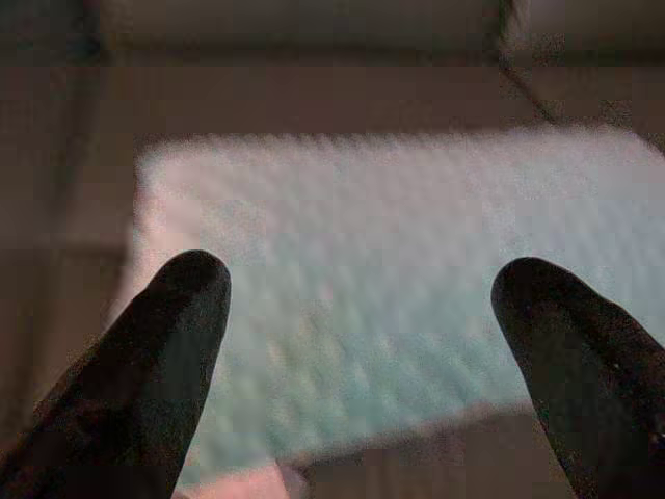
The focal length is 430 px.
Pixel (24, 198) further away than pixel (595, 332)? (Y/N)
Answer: Y.
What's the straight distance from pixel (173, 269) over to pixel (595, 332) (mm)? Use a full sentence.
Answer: Going straight from pixel (173, 269) to pixel (595, 332) covers 81 mm.
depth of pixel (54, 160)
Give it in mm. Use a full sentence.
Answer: The camera is separated from pixel (54, 160) by 379 mm.
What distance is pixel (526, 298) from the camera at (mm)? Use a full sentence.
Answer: The camera depth at pixel (526, 298) is 90 mm.
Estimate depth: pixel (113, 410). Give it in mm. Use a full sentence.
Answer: The camera depth at pixel (113, 410) is 56 mm.
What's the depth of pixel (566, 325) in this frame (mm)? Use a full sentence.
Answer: In this image, the depth of pixel (566, 325) is roughly 75 mm.
